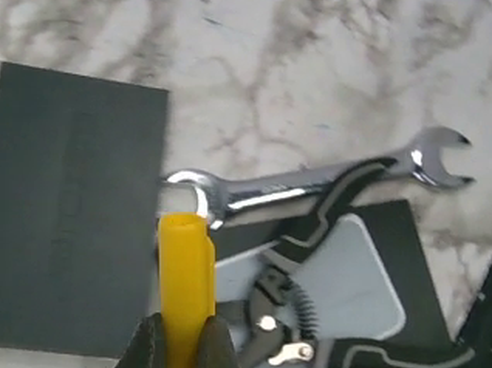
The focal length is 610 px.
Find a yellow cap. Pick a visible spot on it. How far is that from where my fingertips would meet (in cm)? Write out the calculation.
Where the fingertips would meet: at (188, 333), depth ≈ 14.9 cm
Yellow cap: at (184, 241), depth ≈ 13.5 cm
Forward = object depth - fingertip depth = 13.5 - 14.9 = -1.4 cm
Right of the fingertips ≈ 0.0 cm
Down from the fingertips ≈ -2.2 cm
Total distance = sqrt(forward^2 + right^2 + down^2) = sqrt((-1.4)^2 + 0.0^2 + (-2.2)^2) = 2.6 cm
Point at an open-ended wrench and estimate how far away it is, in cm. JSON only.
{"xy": [222, 198], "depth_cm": 36.8}
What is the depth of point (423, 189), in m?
0.41
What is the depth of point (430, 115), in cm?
42.7
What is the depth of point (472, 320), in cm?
39.3
